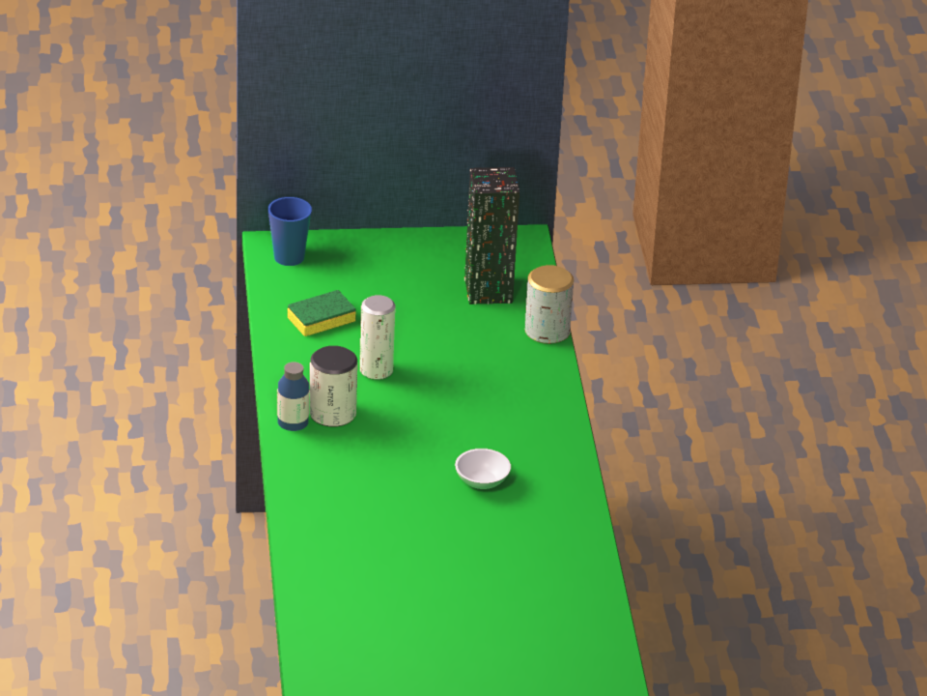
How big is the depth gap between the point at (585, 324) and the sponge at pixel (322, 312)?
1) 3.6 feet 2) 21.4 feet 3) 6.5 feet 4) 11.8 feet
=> 1
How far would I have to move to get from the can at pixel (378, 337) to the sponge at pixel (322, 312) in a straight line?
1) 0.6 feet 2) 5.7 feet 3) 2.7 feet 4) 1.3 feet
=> 1
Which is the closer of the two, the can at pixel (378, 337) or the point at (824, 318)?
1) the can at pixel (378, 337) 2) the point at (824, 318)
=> 1
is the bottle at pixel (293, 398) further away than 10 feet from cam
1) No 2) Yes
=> 2
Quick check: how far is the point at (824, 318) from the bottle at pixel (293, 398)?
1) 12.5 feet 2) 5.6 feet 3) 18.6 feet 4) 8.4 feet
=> 2
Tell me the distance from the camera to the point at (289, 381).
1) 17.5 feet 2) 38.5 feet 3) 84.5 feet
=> 1
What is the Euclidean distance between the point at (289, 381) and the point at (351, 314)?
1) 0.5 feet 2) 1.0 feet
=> 2
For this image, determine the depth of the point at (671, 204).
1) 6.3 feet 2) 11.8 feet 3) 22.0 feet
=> 3
